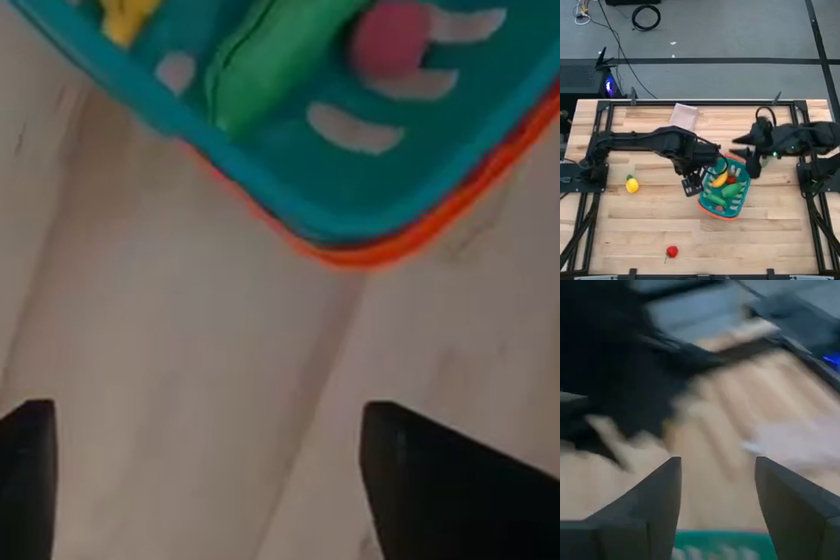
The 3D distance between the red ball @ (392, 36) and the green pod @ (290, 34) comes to 39mm.
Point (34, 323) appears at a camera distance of 310mm.
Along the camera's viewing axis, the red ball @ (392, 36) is 305mm out.
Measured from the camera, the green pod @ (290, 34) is 295mm away.
